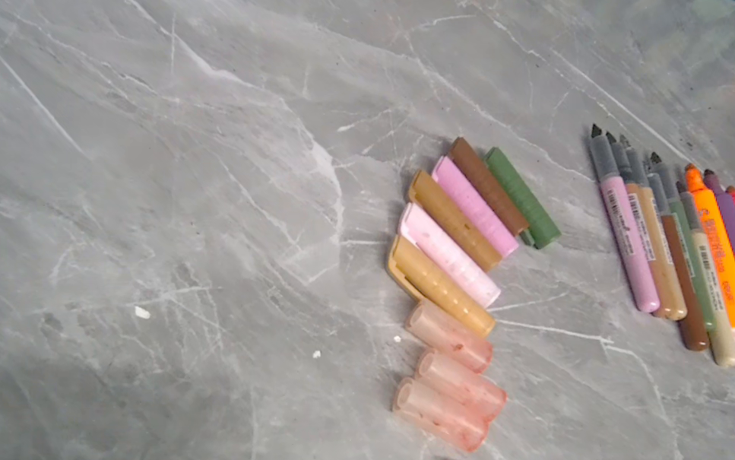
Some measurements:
the pens seen at 701,261 z-depth - 343 millimetres.
measured distance the pen caps seen at 452,253 to the pens seen at 701,261 - 188 millimetres.
depth at the pen caps seen at 452,253 - 247 millimetres.
deeper of the spot at 566,76 and the spot at 535,448 - The spot at 566,76.
the spot at 727,374 camera distance - 318 millimetres.
the spot at 175,5 distance from viewpoint - 261 millimetres.
the spot at 231,100 depth from viewpoint - 248 millimetres.
camera depth of the spot at 13,391 - 147 millimetres.
